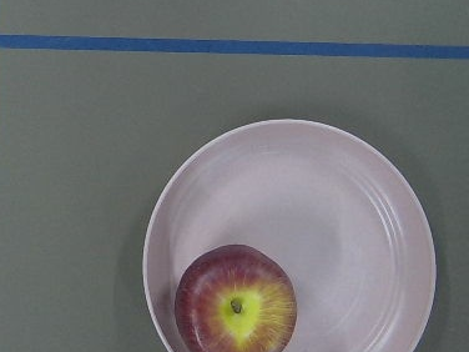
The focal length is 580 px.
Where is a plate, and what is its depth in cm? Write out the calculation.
Location: (318, 220)
Opposite edges: (142, 269), (435, 269)
Apparent span = 435 - 142 = 293 px
True span ≈ 20.2 cm
Depth = focal length · true span / apparent span = 580 · 20.2 / 293 = 40.0 cm
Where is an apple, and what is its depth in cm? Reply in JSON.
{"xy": [235, 310], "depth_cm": 34.6}
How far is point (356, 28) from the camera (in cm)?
43.8
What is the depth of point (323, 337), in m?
0.408
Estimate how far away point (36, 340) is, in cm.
40.9
